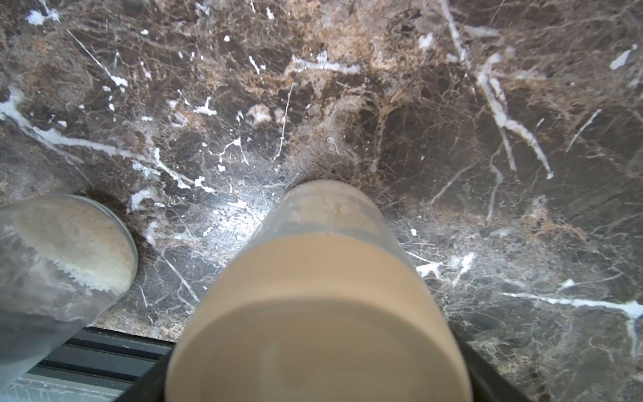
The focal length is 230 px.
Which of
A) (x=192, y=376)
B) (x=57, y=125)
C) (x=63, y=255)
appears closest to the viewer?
(x=192, y=376)

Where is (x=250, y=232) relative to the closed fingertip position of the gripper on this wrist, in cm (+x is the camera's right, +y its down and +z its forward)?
(-5.3, -2.8, 7.2)

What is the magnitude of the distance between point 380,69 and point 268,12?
7.4 centimetres

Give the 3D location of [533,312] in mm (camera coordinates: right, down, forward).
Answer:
(166, 82, 174)

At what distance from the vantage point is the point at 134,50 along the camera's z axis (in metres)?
0.140

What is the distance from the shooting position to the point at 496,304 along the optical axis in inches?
6.84

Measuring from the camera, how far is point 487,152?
14.6 cm

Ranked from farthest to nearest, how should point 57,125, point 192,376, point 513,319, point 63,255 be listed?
1. point 513,319
2. point 57,125
3. point 63,255
4. point 192,376

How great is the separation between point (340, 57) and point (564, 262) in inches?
8.19

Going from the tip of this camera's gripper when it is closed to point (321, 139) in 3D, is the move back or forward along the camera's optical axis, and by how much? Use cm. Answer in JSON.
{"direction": "forward", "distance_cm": 5.4}

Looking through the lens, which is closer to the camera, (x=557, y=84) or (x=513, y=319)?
(x=557, y=84)

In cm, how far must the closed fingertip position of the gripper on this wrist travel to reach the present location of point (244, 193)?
10.1

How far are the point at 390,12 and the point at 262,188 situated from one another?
12.7 centimetres

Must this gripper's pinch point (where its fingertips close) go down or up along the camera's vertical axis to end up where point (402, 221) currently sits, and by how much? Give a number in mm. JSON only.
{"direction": "up", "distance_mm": 36}

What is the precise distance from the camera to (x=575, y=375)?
0.187 metres

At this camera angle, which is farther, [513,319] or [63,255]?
[513,319]

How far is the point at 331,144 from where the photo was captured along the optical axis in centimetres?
14.9

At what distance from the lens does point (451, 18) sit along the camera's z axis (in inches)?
5.05

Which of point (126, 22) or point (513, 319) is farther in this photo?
point (513, 319)

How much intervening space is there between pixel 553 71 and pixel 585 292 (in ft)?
0.503

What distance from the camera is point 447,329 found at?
6.6cm

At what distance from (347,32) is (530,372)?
0.933 feet

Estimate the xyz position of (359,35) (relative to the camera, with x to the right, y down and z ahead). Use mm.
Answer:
(23, -91, 133)

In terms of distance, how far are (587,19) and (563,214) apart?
0.108 meters

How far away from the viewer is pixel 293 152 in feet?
0.498

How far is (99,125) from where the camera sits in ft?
0.501

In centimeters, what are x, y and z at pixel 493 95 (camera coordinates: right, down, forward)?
(10.5, -5.9, 13.7)
